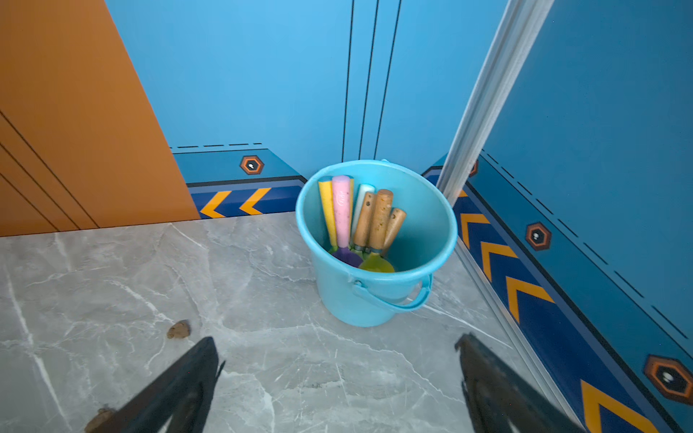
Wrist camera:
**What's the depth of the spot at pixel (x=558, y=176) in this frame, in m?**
0.371 meters

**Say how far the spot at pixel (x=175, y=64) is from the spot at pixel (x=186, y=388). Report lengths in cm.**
42.8 centimeters

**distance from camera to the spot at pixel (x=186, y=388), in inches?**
3.0 inches

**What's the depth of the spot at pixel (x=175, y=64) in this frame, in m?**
0.360 meters

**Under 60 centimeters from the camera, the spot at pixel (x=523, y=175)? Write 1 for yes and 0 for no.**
1

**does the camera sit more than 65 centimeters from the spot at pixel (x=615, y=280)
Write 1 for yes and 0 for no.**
0

